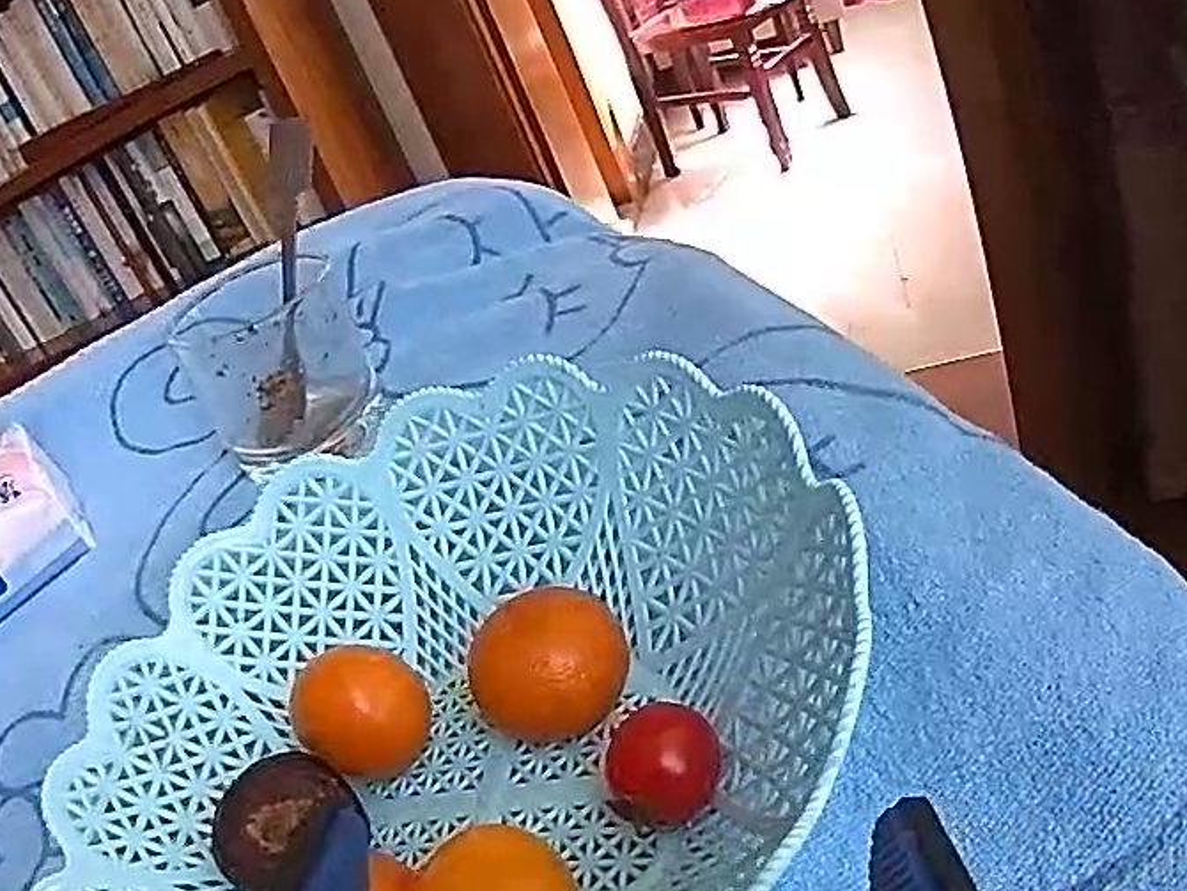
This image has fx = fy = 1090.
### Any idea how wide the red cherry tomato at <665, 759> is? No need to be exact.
about 3cm

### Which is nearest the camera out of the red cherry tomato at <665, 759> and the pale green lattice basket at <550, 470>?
the red cherry tomato

